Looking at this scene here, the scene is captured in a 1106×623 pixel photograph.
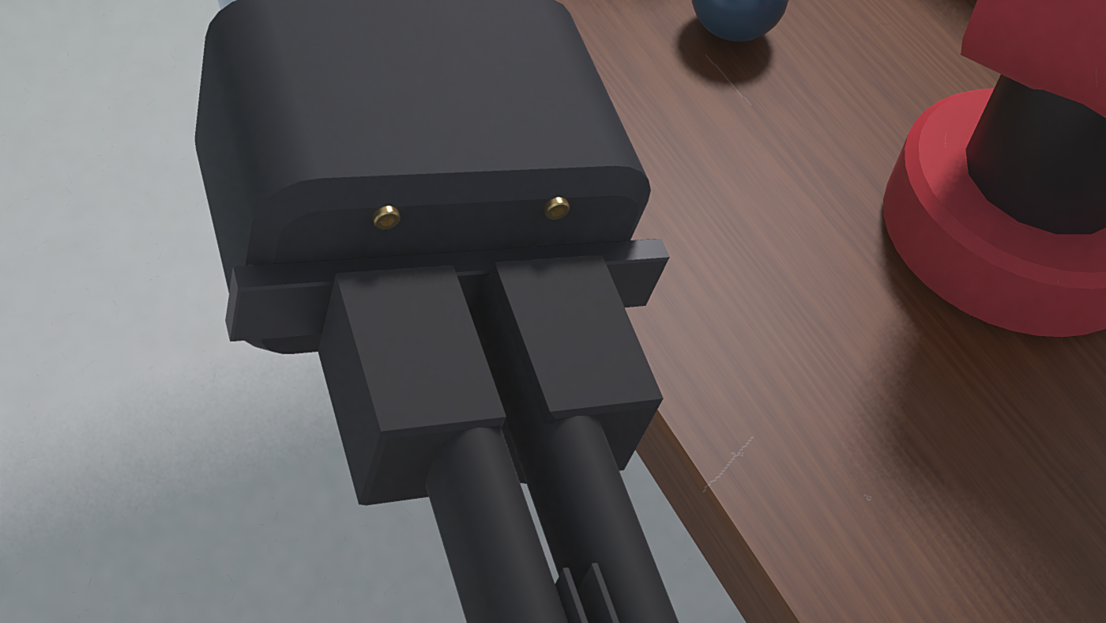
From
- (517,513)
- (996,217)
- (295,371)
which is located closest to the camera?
(517,513)

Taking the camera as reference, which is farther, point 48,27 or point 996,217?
point 48,27

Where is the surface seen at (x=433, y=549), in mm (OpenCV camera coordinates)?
(-127, 252, 1494)

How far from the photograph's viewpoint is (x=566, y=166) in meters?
0.270

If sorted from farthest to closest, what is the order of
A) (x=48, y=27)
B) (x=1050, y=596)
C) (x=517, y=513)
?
(x=48, y=27)
(x=1050, y=596)
(x=517, y=513)

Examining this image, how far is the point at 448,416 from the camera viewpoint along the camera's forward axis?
9.53 inches

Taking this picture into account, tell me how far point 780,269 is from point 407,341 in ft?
0.972

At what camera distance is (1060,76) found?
453 millimetres

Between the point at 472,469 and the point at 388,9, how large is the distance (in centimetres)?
10.1

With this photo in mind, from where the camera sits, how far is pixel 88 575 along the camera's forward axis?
4.684 feet

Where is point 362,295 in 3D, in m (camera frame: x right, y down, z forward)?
(-0.034, -0.003, 0.254)

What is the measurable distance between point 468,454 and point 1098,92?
0.973ft

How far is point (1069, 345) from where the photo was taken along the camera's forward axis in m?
0.517

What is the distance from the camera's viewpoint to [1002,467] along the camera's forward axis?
47.8 cm

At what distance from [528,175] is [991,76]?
0.406m

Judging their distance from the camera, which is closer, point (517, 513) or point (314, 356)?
point (517, 513)

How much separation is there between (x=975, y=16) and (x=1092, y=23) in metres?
0.037

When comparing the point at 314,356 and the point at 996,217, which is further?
the point at 314,356

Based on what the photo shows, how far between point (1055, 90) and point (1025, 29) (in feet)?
0.093

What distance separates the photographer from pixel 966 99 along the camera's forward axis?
546mm

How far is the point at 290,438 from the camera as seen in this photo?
156.2cm

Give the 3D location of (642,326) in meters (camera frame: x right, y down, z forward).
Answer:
(0.032, 0.005, 0.499)

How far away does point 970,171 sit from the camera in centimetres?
51.7
